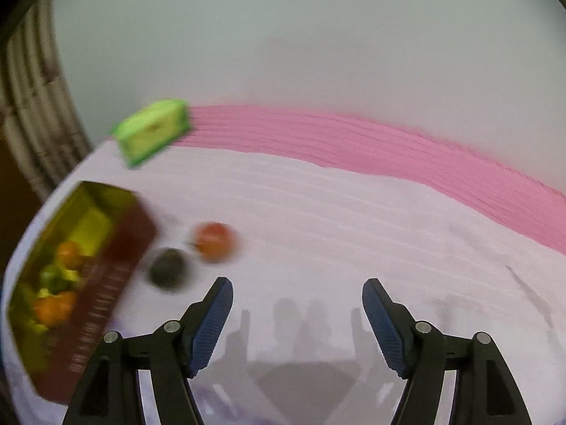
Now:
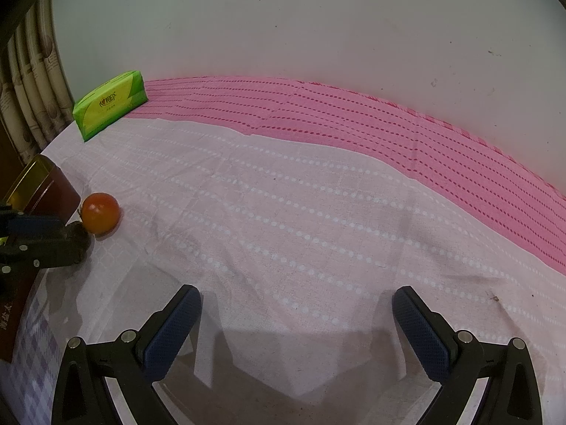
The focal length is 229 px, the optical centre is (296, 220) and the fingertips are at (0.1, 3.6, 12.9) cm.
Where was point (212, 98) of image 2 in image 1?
[269, 130]
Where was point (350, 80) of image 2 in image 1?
[383, 114]
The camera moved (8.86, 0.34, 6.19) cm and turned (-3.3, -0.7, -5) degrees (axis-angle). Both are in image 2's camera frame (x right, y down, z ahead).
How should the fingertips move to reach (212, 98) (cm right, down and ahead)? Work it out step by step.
Same point in image 1: (269, 130)
Lens distortion: too large to triangulate
Depth by eye ≈ 25.7 cm
Right of the camera ≈ -11.2 cm
Down from the camera ≈ -16.1 cm
From the fingertips = (right, down, depth) - fingertips = (-11.2, -16.1, 25.7) - (0.1, 3.6, 12.9) = (-11.3, -19.7, 12.8) cm
Would closing now pinch that exact spot? no
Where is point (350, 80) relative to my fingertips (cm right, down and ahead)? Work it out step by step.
Same point in image 1: (383, 114)
Lens distortion: too large to triangulate
Depth by eye ≈ 24.9 cm
Right of the camera ≈ 6.9 cm
Down from the camera ≈ -18.0 cm
From the fingertips = (right, down, depth) - fingertips = (6.9, -18.0, 24.9) - (0.1, 3.6, 12.9) = (6.8, -21.6, 12.0) cm
Would closing now pinch that exact spot? no
